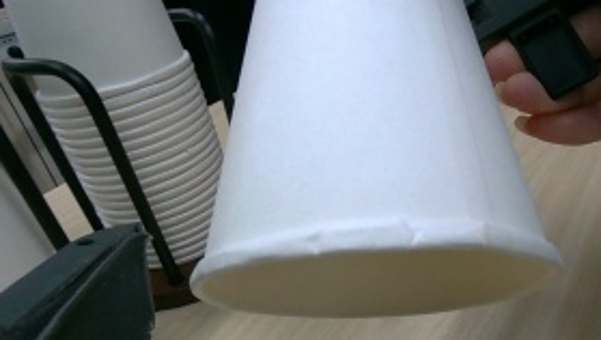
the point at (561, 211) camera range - 24.6 centimeters
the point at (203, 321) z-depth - 22.9 centimeters
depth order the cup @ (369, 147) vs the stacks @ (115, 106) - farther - The stacks
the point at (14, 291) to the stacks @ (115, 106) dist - 15.3 centimeters
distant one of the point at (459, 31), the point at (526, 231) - The point at (459, 31)
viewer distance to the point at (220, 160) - 26.5 centimeters
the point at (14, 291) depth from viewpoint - 7.4 centimeters
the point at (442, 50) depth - 8.2 centimeters
